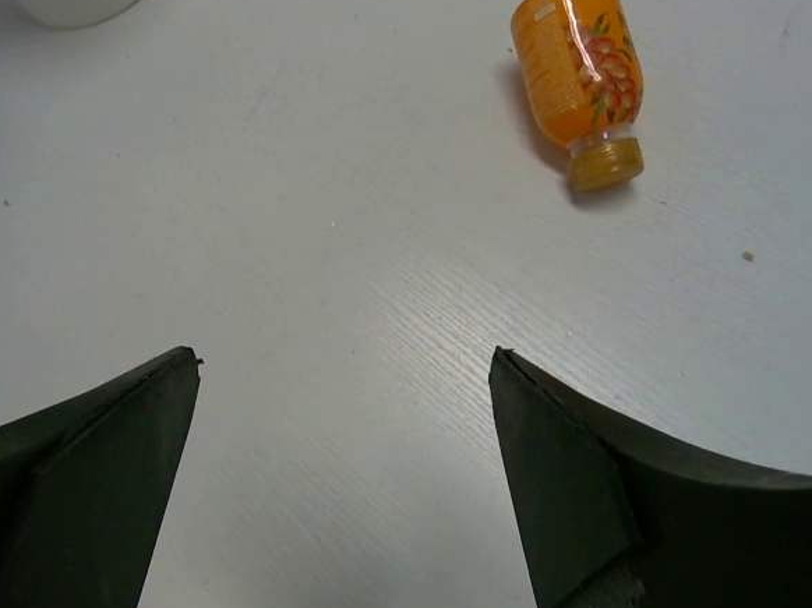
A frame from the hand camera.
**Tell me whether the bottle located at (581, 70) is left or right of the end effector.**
I'm going with right.

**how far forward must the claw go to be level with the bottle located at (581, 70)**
That'd be 212mm.

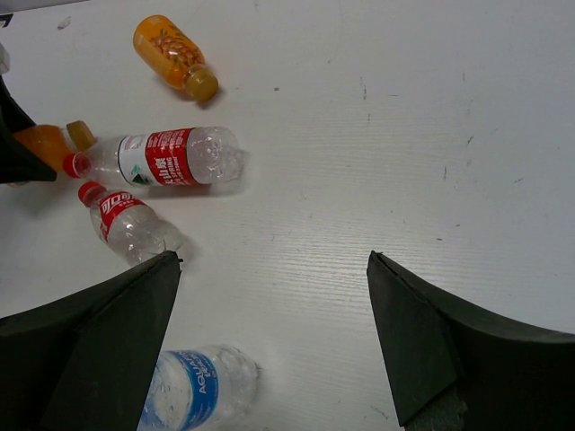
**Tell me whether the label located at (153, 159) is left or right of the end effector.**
I'm going with left.

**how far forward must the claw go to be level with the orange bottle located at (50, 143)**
That'd be 275mm.

